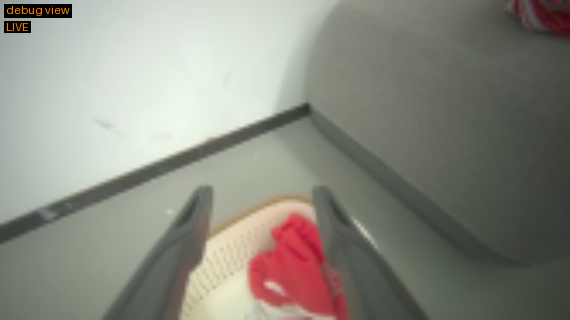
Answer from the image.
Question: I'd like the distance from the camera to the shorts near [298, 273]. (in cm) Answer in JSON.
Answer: {"result_cm": 35.7}

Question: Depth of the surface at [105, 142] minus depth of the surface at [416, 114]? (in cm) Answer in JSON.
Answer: {"result_cm": 7.6}

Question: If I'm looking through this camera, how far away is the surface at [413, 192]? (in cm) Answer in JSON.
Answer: {"result_cm": 50.1}

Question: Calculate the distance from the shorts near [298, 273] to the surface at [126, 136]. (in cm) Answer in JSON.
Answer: {"result_cm": 44.0}

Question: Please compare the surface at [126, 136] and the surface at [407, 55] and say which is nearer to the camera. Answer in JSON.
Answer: {"result": "surface at [407, 55]"}

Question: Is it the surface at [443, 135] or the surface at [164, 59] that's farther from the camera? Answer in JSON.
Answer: {"result": "surface at [164, 59]"}

